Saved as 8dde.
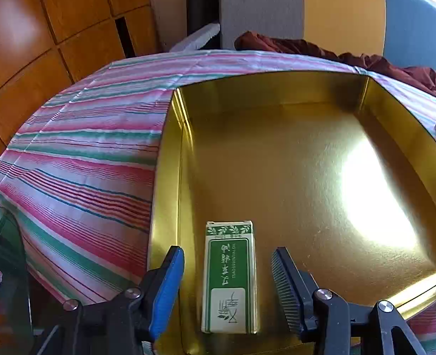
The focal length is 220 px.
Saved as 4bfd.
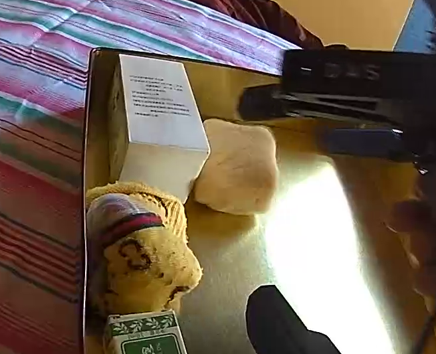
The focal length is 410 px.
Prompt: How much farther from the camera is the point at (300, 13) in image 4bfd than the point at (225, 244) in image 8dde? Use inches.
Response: 34.3in

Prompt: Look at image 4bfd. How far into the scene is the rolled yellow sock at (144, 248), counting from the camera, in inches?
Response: 6.9in

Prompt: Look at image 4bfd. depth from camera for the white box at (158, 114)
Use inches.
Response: 9.7in

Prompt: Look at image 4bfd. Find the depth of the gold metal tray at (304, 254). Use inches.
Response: 11.3in

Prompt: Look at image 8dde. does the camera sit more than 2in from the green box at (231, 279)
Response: Yes

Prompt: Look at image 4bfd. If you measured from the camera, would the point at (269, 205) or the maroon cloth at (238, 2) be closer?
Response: The point at (269, 205)

